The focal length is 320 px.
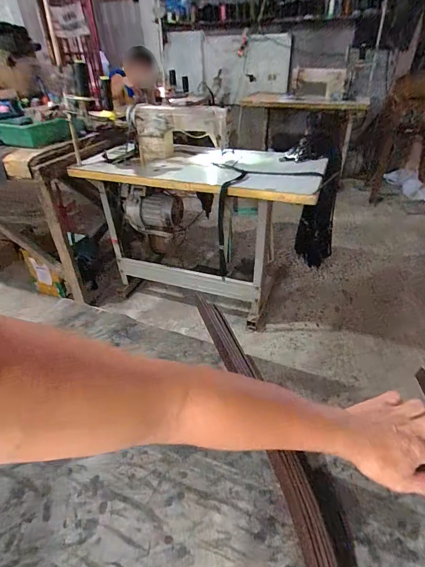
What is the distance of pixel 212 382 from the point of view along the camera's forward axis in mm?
304

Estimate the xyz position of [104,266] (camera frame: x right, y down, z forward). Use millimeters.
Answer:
(-658, -103, 1973)

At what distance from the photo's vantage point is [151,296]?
1.88 m

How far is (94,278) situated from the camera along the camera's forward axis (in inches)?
79.48

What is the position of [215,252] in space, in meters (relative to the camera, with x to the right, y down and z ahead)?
(0.022, -0.211, 2.159)

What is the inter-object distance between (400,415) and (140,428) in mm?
323

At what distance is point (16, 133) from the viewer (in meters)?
1.43

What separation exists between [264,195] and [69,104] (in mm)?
847

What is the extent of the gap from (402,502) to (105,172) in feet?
4.46

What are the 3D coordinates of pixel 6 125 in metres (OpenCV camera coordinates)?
(-0.898, -0.689, 1.415)

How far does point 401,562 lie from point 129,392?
330 mm

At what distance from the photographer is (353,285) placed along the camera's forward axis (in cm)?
193.1

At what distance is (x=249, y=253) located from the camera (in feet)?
8.43

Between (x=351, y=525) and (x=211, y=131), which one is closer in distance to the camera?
(x=351, y=525)

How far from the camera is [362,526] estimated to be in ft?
1.14

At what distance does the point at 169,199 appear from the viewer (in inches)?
54.39

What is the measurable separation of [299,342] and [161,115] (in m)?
1.20

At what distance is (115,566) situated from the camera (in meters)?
0.32

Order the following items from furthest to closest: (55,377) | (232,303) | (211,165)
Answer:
(232,303) → (211,165) → (55,377)

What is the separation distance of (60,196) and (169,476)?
6.178 ft

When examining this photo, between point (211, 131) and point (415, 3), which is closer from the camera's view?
point (211, 131)

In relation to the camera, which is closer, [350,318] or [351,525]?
[351,525]

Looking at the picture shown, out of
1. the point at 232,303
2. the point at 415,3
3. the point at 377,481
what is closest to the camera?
the point at 377,481
